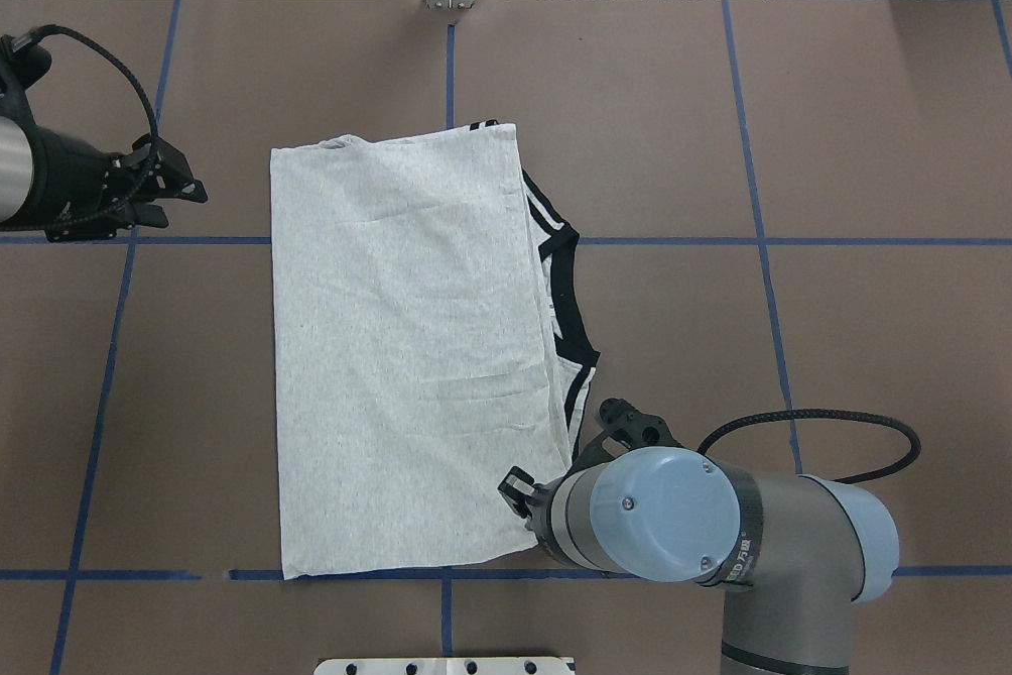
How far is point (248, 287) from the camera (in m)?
0.87
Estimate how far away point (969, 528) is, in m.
0.79
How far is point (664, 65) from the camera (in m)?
1.00
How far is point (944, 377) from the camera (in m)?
0.84
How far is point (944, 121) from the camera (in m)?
0.98
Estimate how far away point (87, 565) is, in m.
0.76
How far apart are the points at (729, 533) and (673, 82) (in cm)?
75.8
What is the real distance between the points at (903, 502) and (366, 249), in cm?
68.9
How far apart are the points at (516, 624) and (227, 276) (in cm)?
53.2
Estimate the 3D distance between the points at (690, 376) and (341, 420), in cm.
41.5
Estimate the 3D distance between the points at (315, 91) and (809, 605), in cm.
84.9
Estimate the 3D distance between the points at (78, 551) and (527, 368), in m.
0.53
